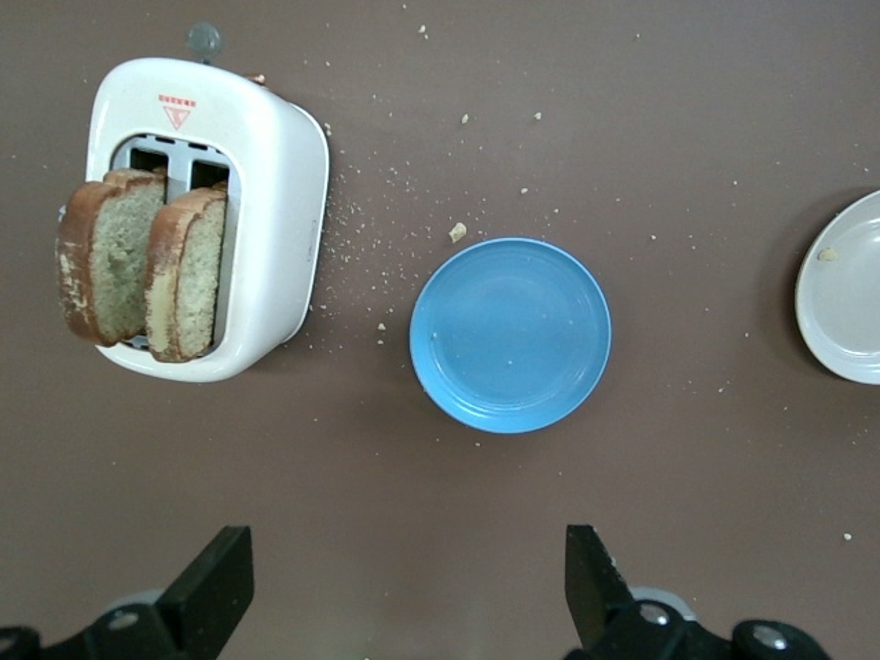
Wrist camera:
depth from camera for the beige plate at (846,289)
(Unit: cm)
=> 52.6
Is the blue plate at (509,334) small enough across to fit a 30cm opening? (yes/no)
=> Yes.
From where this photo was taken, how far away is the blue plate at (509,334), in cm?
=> 54.1
